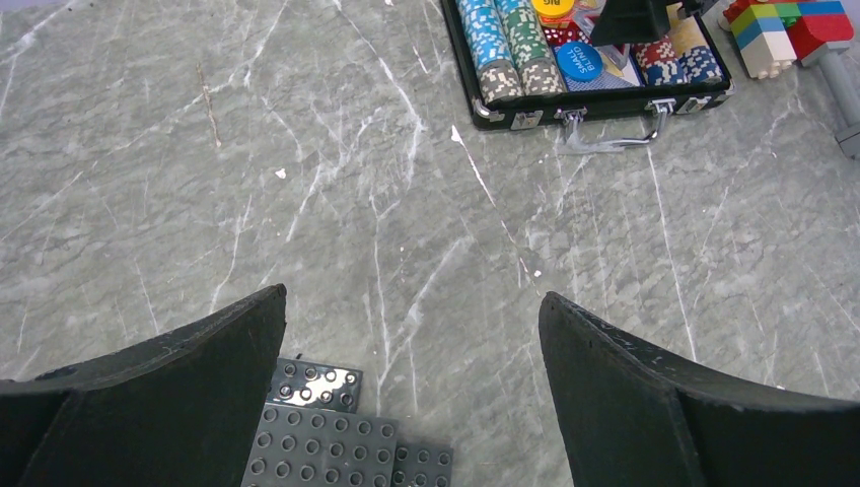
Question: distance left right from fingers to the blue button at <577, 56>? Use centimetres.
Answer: 16.1 cm to the right

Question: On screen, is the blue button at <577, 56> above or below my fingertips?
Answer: above

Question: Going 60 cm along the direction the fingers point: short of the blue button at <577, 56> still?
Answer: no

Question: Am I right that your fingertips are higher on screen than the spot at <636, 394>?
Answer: yes

